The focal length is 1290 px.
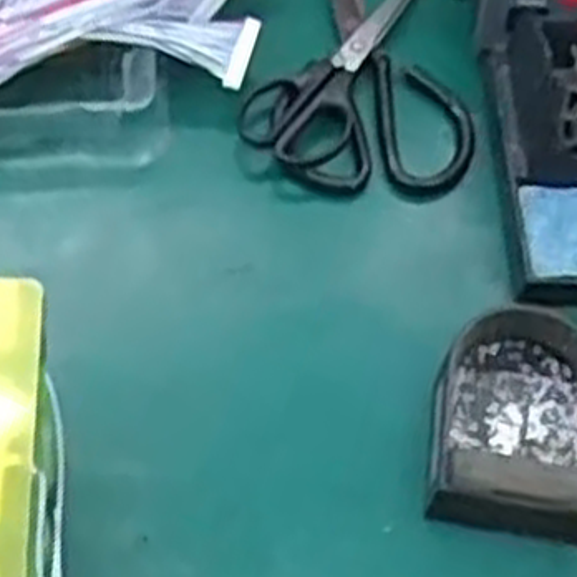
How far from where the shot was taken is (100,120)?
675 mm

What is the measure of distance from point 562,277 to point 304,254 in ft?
0.419

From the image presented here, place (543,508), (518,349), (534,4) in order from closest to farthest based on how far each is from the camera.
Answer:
(543,508) < (518,349) < (534,4)

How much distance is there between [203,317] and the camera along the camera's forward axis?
64.2 cm

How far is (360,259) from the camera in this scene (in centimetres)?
66.4

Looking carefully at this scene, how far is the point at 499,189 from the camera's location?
67.6 centimetres

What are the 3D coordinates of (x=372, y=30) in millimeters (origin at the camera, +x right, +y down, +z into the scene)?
(47, -143, 716)

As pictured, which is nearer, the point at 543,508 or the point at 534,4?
the point at 543,508

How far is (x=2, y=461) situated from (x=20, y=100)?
271mm

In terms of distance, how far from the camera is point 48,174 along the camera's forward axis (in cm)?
66.1

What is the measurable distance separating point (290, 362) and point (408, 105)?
16.5cm

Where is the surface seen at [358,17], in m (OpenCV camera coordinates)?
(0.040, -0.154, 0.731)

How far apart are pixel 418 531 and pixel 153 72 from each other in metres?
0.271

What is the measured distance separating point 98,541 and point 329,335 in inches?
6.29

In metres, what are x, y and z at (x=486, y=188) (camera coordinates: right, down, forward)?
(0.103, -0.053, 0.680)

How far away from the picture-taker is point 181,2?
67.6 cm

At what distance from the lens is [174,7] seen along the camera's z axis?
2.215 feet

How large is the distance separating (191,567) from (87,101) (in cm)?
24.4

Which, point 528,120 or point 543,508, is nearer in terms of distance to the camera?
point 543,508

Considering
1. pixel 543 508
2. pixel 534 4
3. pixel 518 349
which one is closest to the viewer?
pixel 543 508

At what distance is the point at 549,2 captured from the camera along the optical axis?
69.7 cm

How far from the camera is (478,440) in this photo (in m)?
0.606

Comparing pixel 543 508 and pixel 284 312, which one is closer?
pixel 543 508
